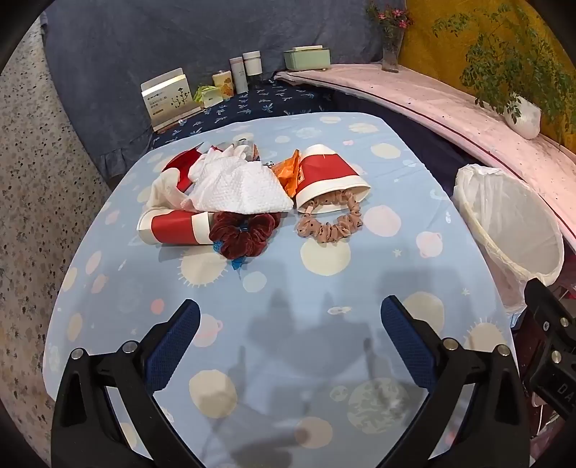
Operator: If the red-and-white paper cup slides right in the image, does the sideways gap between it and the orange wrapper get smaller?
Robot: yes
Operator: If this photo were printed as a transparency, would the red-and-white paper cup appear on the left or right when viewed face-up?
Robot: left
